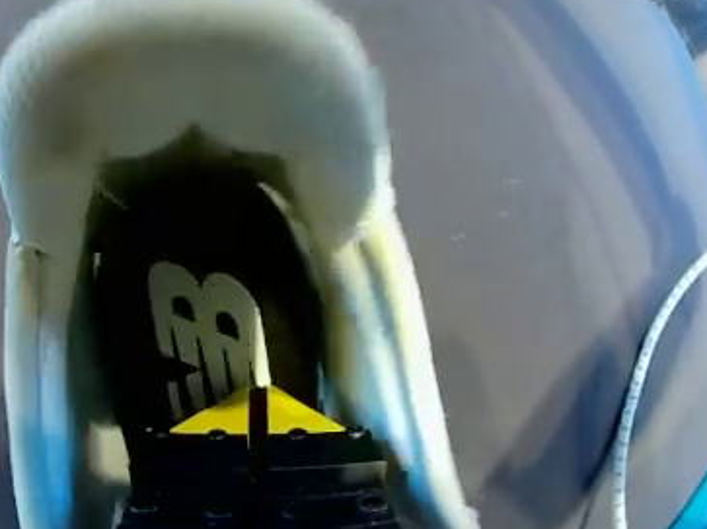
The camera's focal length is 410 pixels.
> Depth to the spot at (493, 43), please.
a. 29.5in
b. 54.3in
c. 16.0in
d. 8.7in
d
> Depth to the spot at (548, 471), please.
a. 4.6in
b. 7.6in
b
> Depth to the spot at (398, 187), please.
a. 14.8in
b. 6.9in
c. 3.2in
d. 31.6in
b
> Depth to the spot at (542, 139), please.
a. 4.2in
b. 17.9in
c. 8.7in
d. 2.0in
c
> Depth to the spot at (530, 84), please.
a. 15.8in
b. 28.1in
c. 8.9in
c
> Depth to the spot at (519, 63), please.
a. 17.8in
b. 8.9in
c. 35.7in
b
